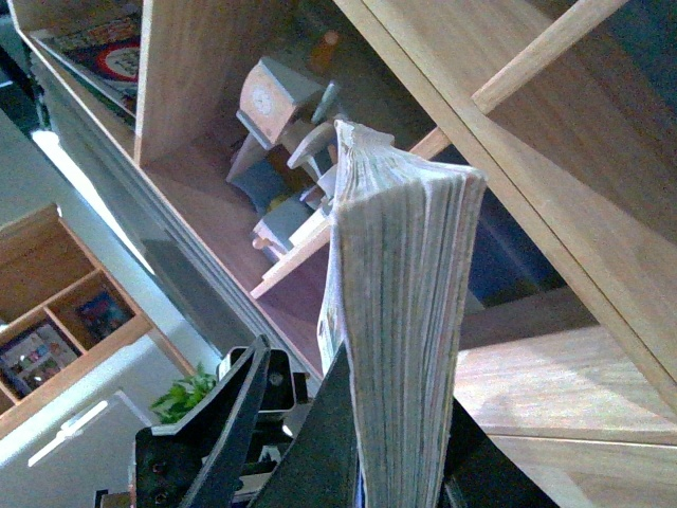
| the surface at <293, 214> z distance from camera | 80.9 centimeters |
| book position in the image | <397, 308> |
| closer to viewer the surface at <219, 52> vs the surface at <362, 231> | the surface at <362, 231> |
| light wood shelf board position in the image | <560, 380> |
